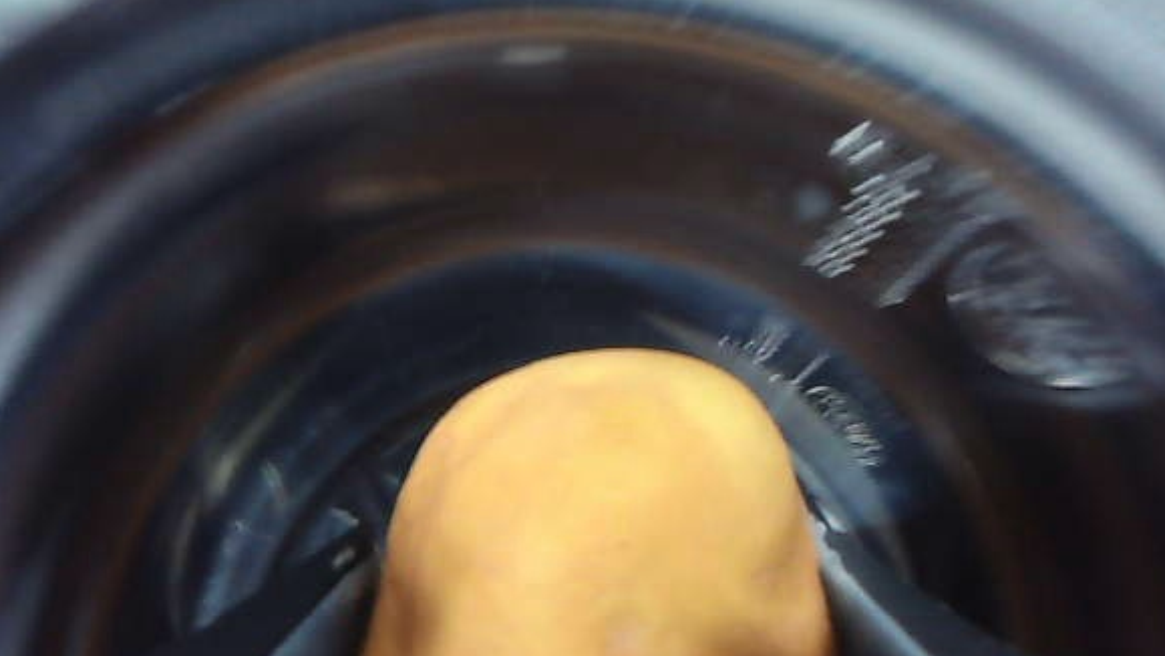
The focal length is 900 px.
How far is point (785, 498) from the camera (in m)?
0.109
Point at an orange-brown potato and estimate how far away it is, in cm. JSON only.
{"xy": [602, 596], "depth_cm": 9.4}
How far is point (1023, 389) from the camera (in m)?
0.149
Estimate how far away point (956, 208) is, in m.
0.149
